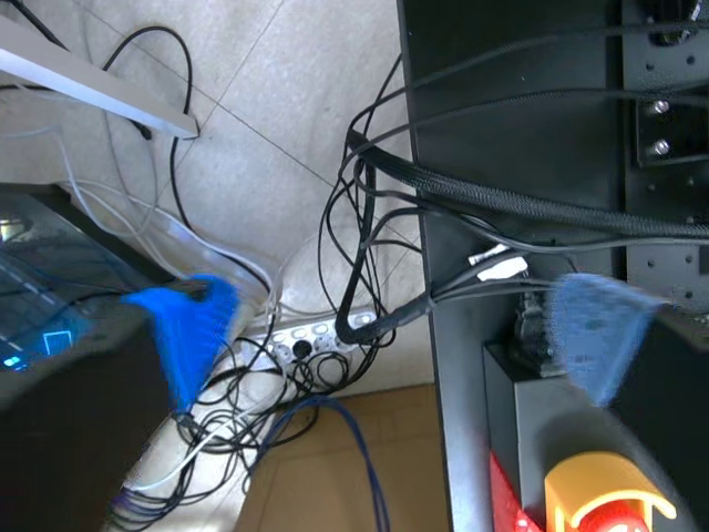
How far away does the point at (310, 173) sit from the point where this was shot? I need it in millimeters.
about 809 millimeters
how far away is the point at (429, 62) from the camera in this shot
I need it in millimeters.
about 324 millimeters
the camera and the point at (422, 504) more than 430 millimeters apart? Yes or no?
yes
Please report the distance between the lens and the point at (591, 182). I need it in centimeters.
about 33.9 centimeters
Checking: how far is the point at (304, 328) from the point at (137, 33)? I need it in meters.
about 0.611 meters
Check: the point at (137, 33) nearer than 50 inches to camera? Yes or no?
yes
